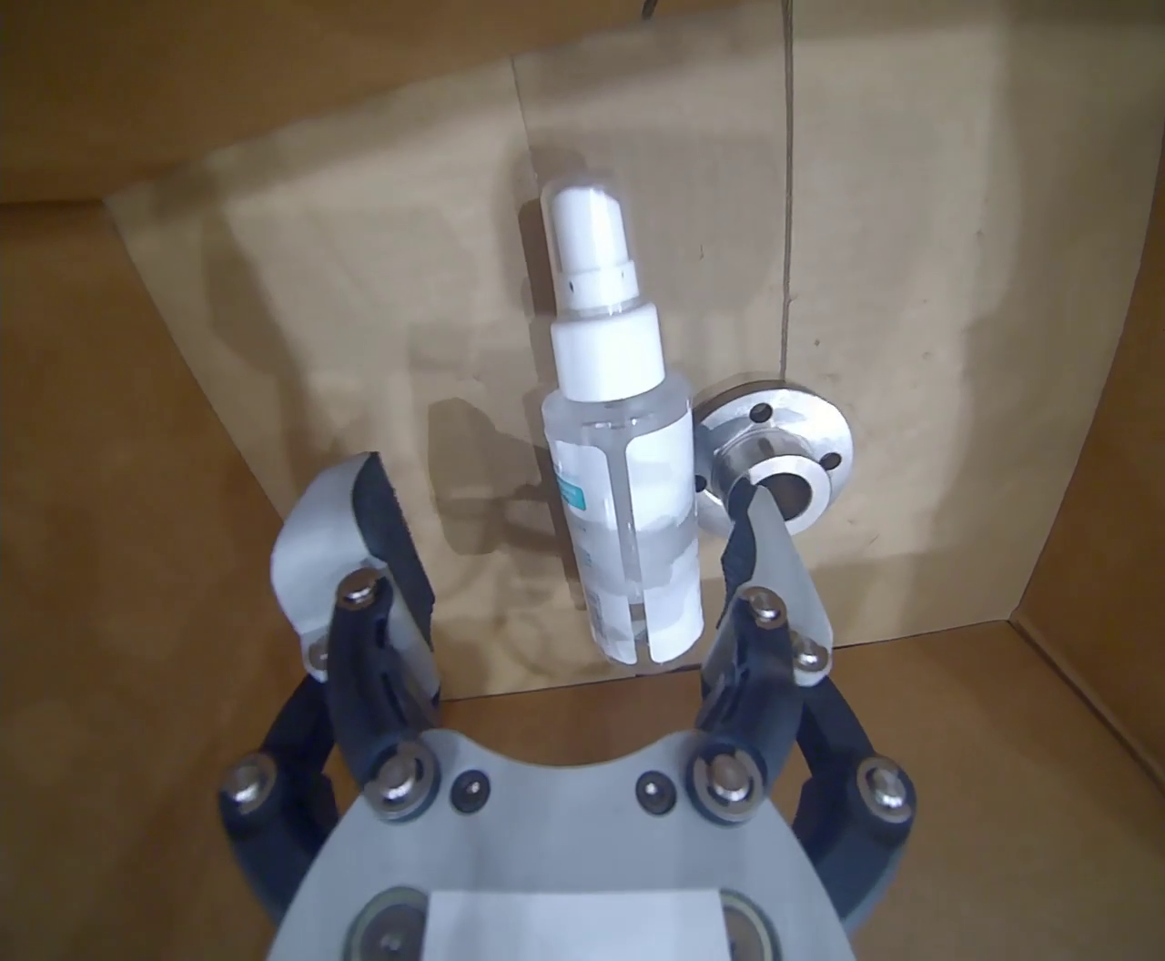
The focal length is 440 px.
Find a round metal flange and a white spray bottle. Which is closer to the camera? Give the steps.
Round metal flange: pixel (774, 435), depth ~ 13.4 cm
White spray bottle: pixel (616, 415), depth ~ 10.3 cm
Compare the depths: 10.3 < 13.4
Closer: white spray bottle
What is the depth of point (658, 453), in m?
0.11
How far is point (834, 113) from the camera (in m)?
0.10
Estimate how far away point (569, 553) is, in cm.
16.8
